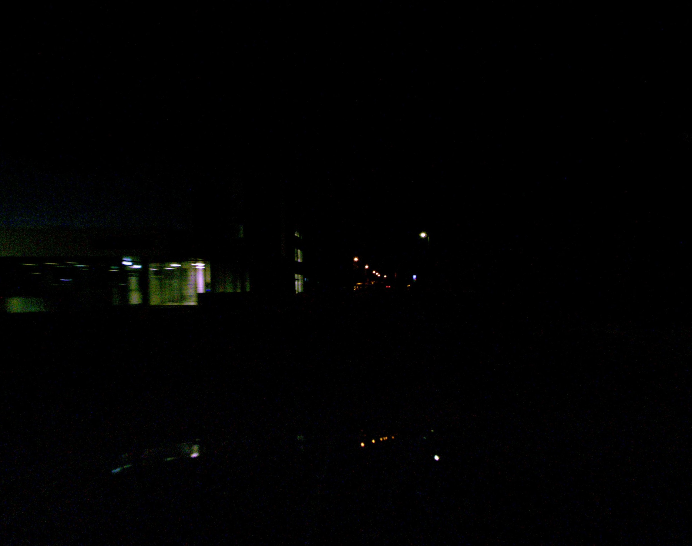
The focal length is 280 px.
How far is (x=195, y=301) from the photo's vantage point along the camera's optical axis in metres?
18.6

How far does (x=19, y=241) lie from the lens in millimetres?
14796

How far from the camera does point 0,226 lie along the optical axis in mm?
14719

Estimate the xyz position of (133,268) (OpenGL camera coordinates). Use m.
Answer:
(-16.80, 0.30, -21.37)

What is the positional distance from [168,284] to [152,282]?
137cm

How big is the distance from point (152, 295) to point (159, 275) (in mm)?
1509

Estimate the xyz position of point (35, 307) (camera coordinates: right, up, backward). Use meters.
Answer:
(-18.93, -2.14, -16.02)

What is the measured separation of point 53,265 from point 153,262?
683 centimetres

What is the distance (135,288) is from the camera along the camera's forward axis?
769 inches

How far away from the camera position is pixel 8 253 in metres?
14.7

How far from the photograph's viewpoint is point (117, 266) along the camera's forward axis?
57.8 ft

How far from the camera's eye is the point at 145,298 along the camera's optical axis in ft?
63.8

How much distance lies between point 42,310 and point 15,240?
14.1 feet

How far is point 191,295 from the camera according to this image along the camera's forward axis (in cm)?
1877

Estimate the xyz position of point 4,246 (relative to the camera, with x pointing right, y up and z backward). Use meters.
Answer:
(-18.87, 1.42, -14.69)

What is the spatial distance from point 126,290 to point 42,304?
433 cm

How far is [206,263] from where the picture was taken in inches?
758
